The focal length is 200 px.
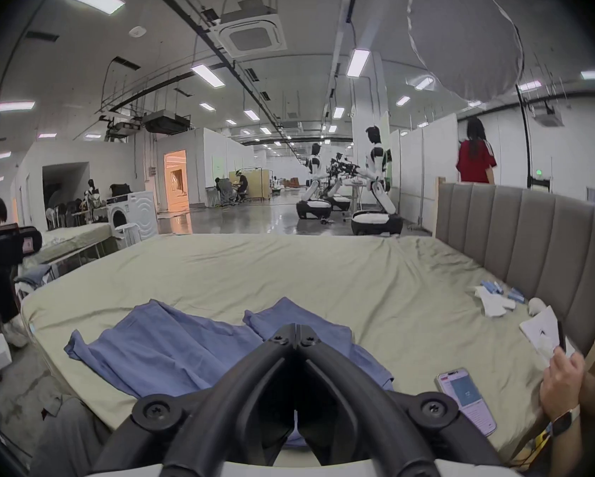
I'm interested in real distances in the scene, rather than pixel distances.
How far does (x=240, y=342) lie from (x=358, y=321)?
10.31 inches

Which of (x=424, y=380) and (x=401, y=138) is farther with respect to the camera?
(x=401, y=138)

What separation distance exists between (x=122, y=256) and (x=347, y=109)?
8396 mm

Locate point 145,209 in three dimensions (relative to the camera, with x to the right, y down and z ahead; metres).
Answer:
(-2.227, -0.437, 2.404)

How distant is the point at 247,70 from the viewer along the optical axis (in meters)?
5.547

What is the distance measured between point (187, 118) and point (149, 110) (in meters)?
1.656

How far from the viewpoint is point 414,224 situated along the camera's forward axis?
3330 mm

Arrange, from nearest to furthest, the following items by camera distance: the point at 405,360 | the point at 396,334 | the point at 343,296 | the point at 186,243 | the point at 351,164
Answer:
the point at 405,360 < the point at 396,334 < the point at 343,296 < the point at 186,243 < the point at 351,164

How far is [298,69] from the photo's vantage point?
218.70 inches

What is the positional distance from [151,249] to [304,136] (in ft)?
28.074

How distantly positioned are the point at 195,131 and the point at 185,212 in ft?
10.369

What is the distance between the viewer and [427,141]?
2627 mm

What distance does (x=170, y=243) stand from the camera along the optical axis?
1063 millimetres

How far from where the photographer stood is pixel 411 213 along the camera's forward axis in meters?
3.496

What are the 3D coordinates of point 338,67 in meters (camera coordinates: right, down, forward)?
(1.386, -5.698, 5.080)

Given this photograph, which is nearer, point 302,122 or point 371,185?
point 371,185

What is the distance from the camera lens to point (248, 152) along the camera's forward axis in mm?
8024

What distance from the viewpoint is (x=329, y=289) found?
570 millimetres

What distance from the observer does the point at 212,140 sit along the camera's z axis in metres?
6.938

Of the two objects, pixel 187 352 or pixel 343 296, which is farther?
pixel 343 296

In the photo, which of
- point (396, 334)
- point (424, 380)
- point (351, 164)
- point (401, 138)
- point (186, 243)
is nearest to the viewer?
point (424, 380)

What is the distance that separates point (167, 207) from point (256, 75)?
620.6 centimetres

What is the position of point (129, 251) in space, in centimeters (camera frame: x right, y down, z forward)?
(-98.4, 7.3, 91.2)
